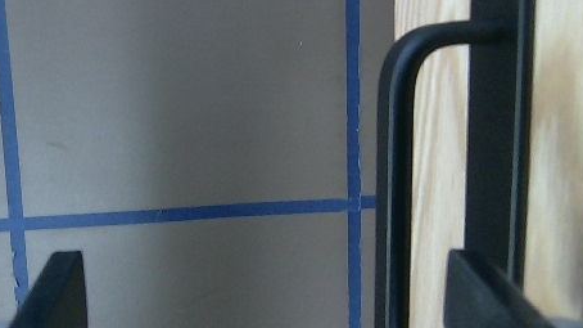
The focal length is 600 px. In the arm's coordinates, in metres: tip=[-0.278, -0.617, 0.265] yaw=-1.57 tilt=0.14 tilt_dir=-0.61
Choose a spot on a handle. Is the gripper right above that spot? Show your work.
Handle: at (497, 32)
Going straight down, the gripper lands at: (217, 140)
Error right in the image: about 0.077 m
Error up in the image: about 0.062 m
Image right, in the arm's axes = (cos(yaw), sin(yaw)) = (cos(-1.57), sin(-1.57)) = (0.001, -1.000)
Image up, in the arm's axes = (-sin(yaw), cos(yaw)) = (1.000, 0.001)
Move = error right * image right + error up * image up = 0.077 * (0.001, -1.000) + 0.062 * (1.000, 0.001) = (0.062, -0.077) m
Target = tip + move = (-0.278, -0.617) + (0.062, -0.077) = (-0.216, -0.694) m
Distance to move = sqrt(0.062^2 + (-0.077)^2) = 0.099 m
Lined up (within 0.02 m)? 0.099 >= 0.02, so no
